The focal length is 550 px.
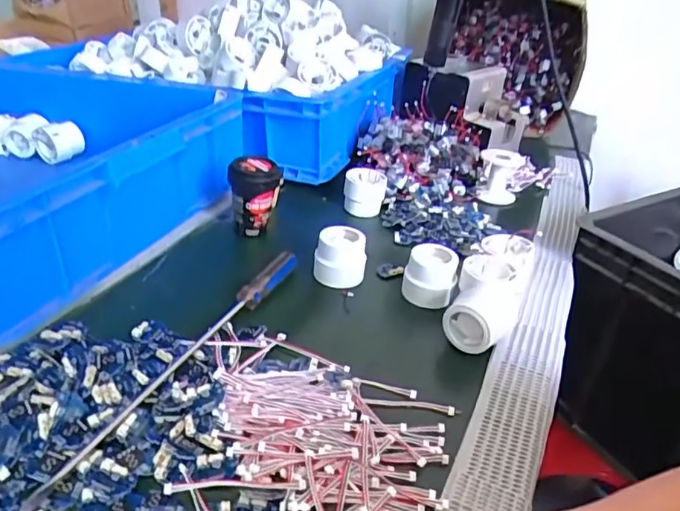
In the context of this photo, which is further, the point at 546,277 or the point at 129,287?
the point at 546,277

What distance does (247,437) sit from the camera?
394 millimetres

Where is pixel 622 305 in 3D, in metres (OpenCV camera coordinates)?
(0.360, 0.064, 0.701)

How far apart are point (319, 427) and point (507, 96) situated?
3.640 ft

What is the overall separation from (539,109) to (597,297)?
662 mm

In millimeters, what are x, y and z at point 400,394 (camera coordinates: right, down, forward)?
(50, 114, 452)

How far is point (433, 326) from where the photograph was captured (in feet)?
1.843

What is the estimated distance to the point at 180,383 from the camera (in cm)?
43.6

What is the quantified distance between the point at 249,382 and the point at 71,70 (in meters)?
0.657

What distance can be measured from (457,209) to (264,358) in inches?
15.93

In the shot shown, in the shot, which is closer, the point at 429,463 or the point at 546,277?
the point at 429,463

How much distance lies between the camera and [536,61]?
1.272 meters

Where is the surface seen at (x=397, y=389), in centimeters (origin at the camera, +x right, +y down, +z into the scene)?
(4.8, 11.1, 45.5)

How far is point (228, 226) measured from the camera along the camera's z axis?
66.6 cm

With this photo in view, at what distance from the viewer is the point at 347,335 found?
561mm

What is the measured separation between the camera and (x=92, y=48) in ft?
2.973

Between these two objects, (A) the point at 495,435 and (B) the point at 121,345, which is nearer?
(A) the point at 495,435

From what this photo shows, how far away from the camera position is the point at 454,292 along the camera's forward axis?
0.562 metres

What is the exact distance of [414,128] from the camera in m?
0.887

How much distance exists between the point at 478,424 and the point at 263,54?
1.988 feet

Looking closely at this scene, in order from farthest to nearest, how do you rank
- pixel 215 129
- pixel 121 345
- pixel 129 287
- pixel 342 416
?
1. pixel 215 129
2. pixel 129 287
3. pixel 121 345
4. pixel 342 416

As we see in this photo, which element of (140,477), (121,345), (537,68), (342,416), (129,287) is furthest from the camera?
(537,68)

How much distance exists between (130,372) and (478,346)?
299 mm
